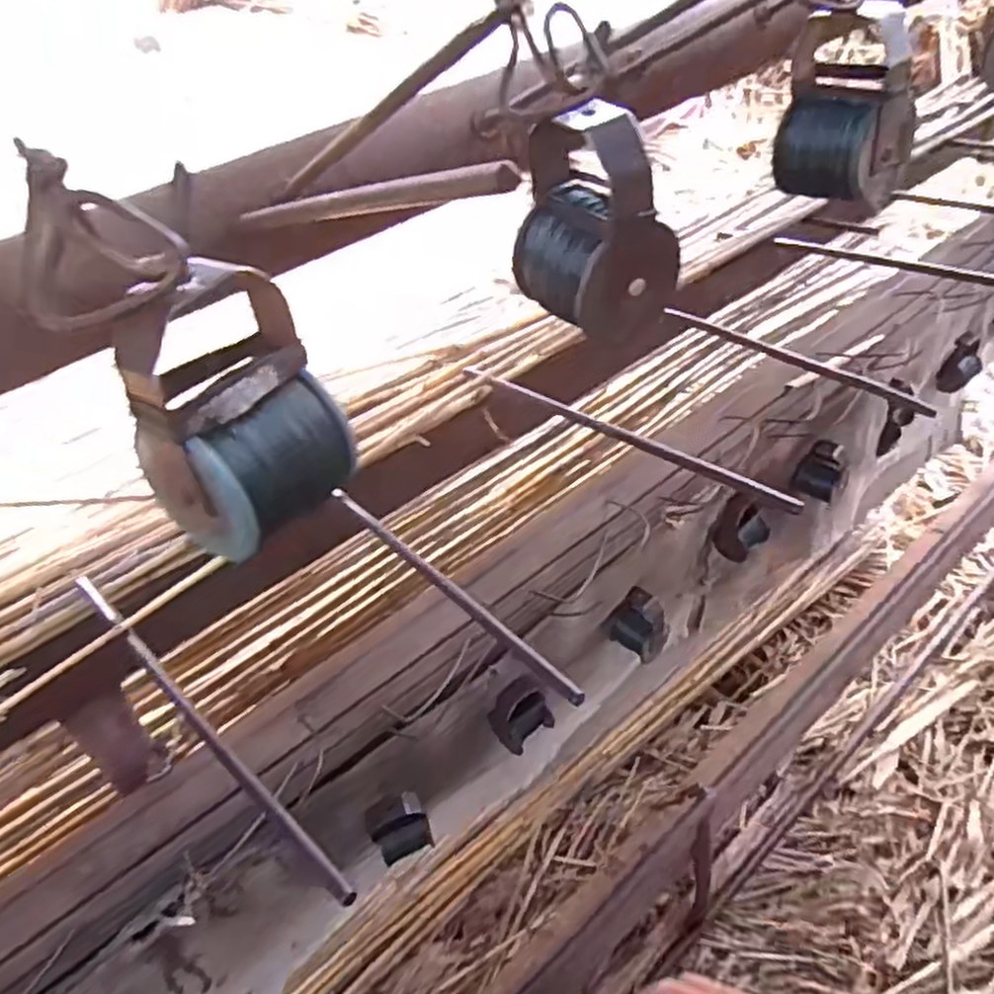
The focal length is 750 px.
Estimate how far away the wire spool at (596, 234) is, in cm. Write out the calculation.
Edge pixels: (599, 98), (599, 341)
Actual span: about 8.8 cm
Apparent span = 341 - 98 = 243 px
Depth = focal length * actual span / apparent span = 750 * 8.8 / 243 = 27.2 cm
